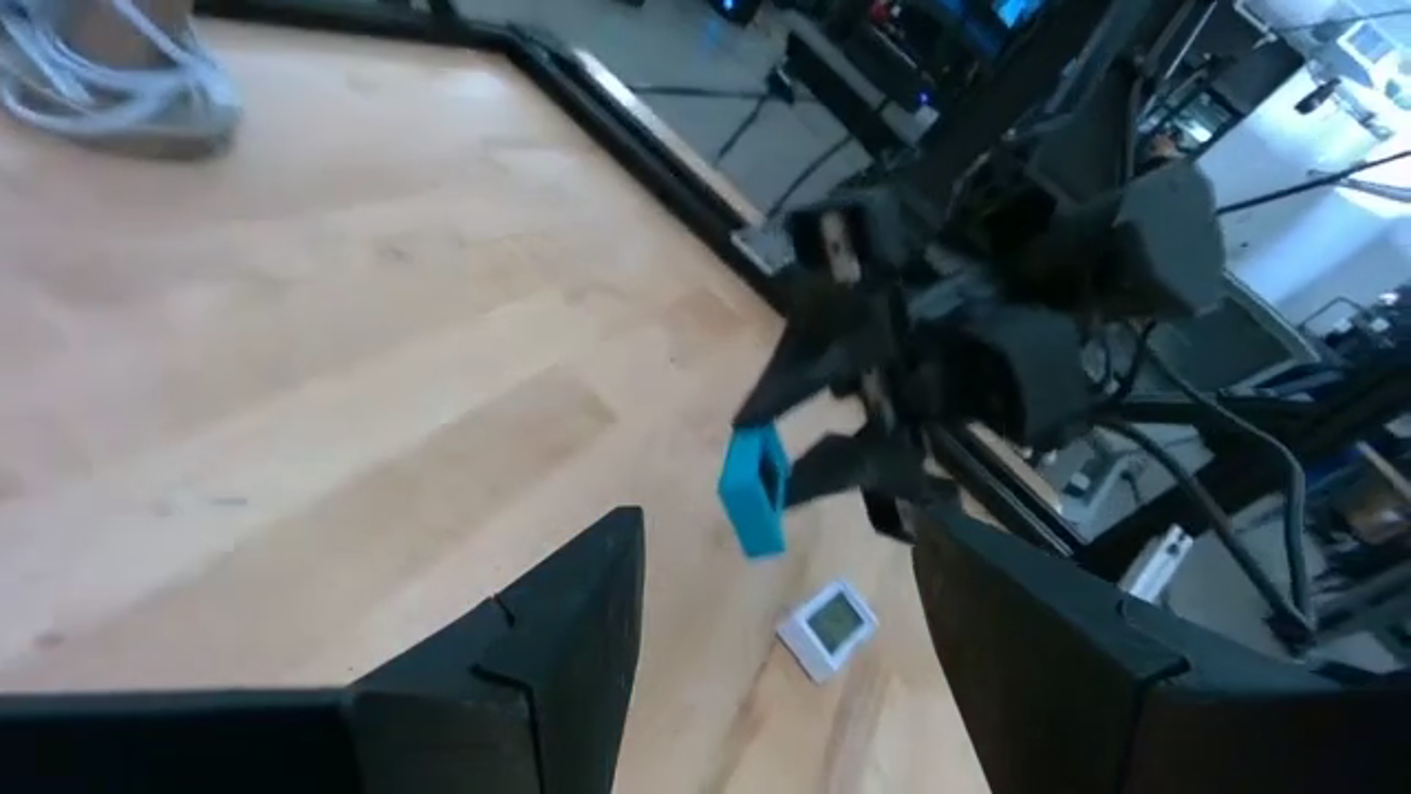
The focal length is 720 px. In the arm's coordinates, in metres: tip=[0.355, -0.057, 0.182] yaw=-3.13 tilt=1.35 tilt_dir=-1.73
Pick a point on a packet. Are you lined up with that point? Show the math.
Packet: at (752, 490)
Where the gripper would land, going straight down: below the image
Gap right in the image ≈ 0.065 m
Gap up in the image ≈ 0.117 m
Image right, in the arm's axes = (cos(yaw), sin(yaw)) = (cos(-3.13), sin(-3.13)) = (-1.000, -0.012)
Image up, in the arm's axes = (-sin(yaw), cos(yaw)) = (0.012, -1.000)
Move = gap right × image right + gap up × image up = 0.065 × (-1.000, -0.012) + 0.117 × (0.012, -1.000) = (-0.064, -0.118) m
New position = tip + move = (0.355, -0.057) + (-0.064, -0.118) = (0.291, -0.175) m
Distance to move = √((-0.064)² + (-0.118)²) = 0.134 m
Lined up (within 0.02 m)? 0.134 ≥ 0.02, so no
